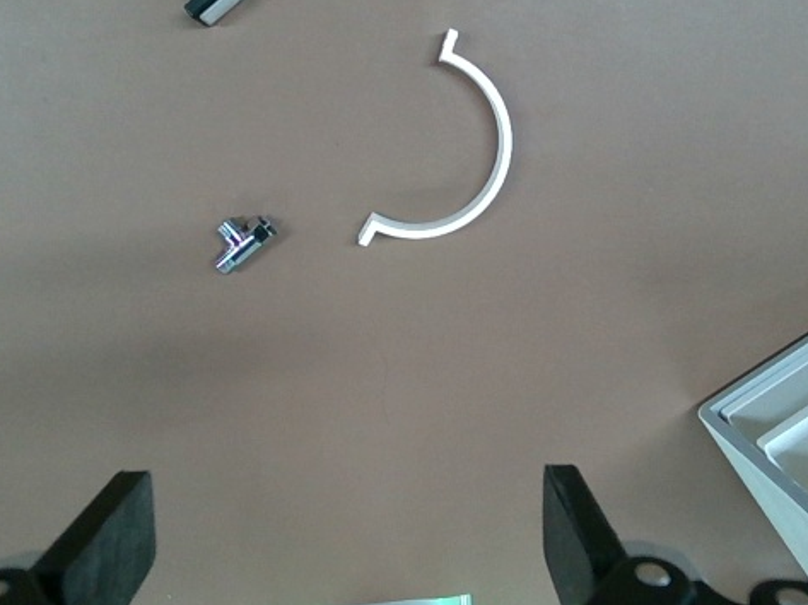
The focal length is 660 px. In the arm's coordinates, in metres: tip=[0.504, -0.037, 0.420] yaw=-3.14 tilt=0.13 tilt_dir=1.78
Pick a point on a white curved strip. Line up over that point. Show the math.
White curved strip: at (378, 224)
Spot straight below the gripper: (368, 199)
Offset right in the picture: about 0.008 m
Offset up in the picture: about -0.021 m
Picture right, in the arm's axes = (cos(yaw), sin(yaw)) = (cos(-3.14), sin(-3.14)) = (-1.000, -0.002)
Picture up, in the arm's axes = (-sin(yaw), cos(yaw)) = (0.002, -1.000)
Move = offset right * picture right + offset up * picture up = 0.008 * (-1.000, -0.002) + (-0.021) * (0.002, -1.000) = (-0.008, 0.021) m
New position = tip + move = (0.504, -0.037) + (-0.008, 0.021) = (0.496, -0.016) m
Distance to move = sqrt((-0.008)^2 + 0.021^2) = 0.022 m
Lined up before moving (within 0.02 m)? 0.022 >= 0.02, so no
